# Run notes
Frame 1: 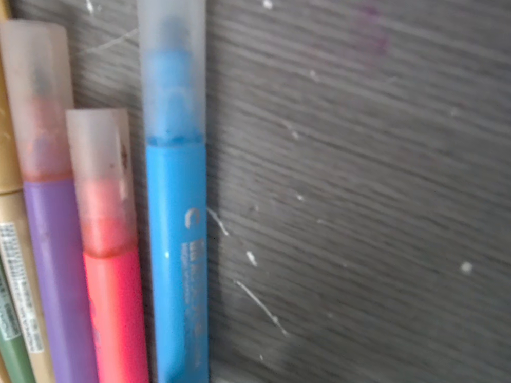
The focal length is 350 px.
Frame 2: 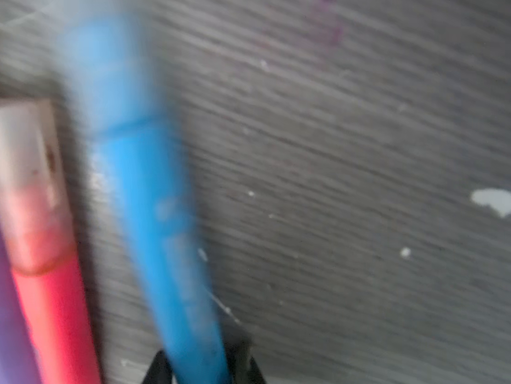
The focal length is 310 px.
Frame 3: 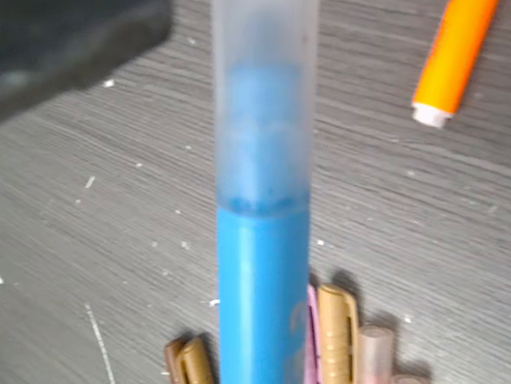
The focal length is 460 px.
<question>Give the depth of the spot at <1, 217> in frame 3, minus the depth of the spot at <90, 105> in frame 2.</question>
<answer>268 millimeters</answer>
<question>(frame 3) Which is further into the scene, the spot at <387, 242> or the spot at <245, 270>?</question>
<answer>the spot at <387, 242></answer>
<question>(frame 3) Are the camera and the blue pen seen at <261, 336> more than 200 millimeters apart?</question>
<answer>nope</answer>
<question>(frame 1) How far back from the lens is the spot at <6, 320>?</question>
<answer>103 millimeters</answer>
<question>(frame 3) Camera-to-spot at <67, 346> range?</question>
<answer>310 millimeters</answer>
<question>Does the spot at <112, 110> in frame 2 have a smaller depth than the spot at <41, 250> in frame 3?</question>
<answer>yep</answer>
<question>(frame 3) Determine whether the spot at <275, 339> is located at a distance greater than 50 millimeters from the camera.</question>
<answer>yep</answer>
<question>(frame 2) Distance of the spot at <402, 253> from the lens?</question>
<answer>85 millimeters</answer>
